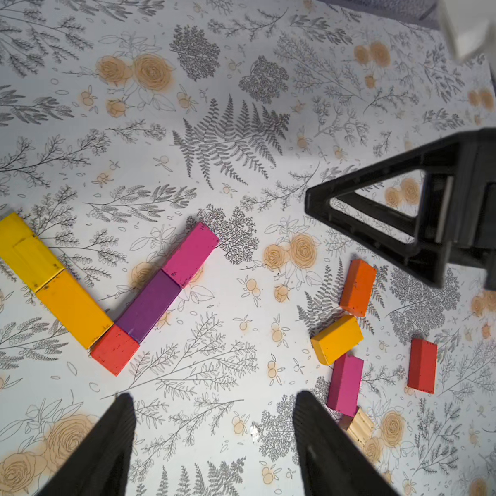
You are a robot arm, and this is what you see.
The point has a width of 3 cm.
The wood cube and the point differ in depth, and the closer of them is the point.
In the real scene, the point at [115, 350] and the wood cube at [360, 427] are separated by 28 cm, point to point.
